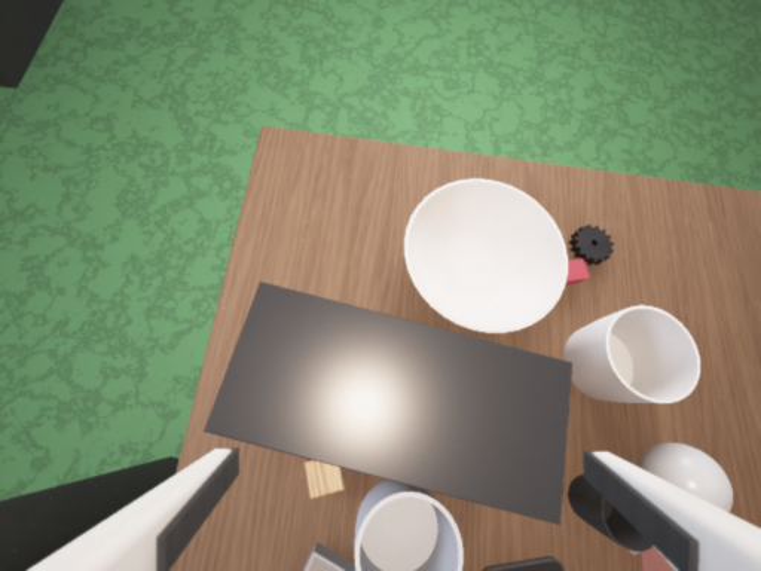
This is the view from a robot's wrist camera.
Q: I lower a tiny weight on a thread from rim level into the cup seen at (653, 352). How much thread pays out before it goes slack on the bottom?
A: Roughly 7.4 centimetres.
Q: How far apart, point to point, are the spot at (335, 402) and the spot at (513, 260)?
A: Roughly 27.8 centimetres.
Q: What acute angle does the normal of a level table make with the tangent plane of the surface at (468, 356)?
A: Roughly 90 degrees.
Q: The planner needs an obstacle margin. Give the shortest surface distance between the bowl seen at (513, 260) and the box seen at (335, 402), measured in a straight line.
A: Roughly 3.2 centimetres.
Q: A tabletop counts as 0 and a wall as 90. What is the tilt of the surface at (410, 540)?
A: Roughly 0 degrees.
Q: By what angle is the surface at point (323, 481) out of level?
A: Roughly 0 degrees.
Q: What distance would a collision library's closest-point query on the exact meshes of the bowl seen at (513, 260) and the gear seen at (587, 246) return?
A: Roughly 4.1 centimetres.
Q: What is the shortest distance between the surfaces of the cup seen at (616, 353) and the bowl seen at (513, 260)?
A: Roughly 3.9 centimetres.
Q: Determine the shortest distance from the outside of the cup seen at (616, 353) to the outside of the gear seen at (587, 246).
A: Roughly 7.2 centimetres.
